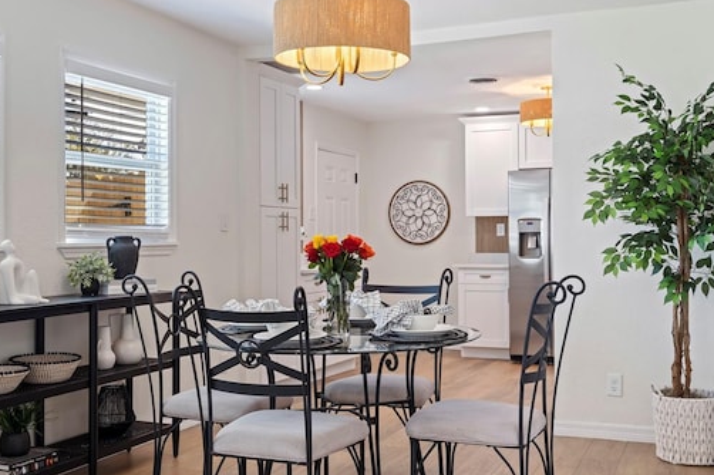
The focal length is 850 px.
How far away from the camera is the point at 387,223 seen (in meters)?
9.06

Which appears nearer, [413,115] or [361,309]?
[361,309]

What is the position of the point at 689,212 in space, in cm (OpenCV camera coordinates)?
(166, -12, 429)

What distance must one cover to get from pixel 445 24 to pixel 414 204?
3996 mm

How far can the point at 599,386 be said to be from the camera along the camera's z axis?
15.9ft

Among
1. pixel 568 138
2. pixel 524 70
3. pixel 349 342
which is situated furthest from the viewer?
pixel 524 70

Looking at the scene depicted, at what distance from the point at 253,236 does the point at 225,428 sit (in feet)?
8.87

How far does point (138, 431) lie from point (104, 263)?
85 cm

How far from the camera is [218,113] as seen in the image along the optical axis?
531cm

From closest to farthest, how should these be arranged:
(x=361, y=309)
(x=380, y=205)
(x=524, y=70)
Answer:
(x=361, y=309) < (x=524, y=70) < (x=380, y=205)

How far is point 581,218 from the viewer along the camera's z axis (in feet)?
15.9

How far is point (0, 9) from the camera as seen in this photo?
369 cm

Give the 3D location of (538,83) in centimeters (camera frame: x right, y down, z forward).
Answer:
(146, -125, 691)

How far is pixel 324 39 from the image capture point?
3167 millimetres

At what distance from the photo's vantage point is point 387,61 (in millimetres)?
3661

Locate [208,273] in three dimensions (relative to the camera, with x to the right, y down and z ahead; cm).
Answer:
(-91, 22, 518)

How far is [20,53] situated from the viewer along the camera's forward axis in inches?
149

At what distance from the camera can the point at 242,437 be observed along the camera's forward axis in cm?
286

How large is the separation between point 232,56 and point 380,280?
4066 millimetres

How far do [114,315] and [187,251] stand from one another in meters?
0.73

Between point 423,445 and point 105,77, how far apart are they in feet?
8.46

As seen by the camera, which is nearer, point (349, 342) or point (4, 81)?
point (349, 342)

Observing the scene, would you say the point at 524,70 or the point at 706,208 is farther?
the point at 524,70
